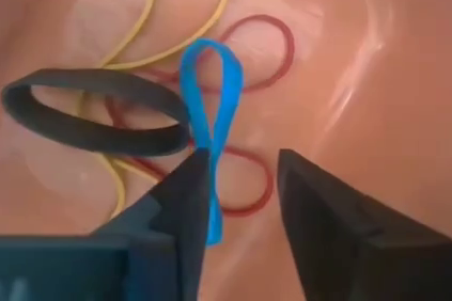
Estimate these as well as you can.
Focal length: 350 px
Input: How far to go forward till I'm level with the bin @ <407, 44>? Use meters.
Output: That'd be 0.029 m.
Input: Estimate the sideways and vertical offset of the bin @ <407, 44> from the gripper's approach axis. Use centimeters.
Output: In the gripper frame, pointing the fingers straight at the bin @ <407, 44> calls for a shift of 6.0 cm to the right and 3.3 cm up.
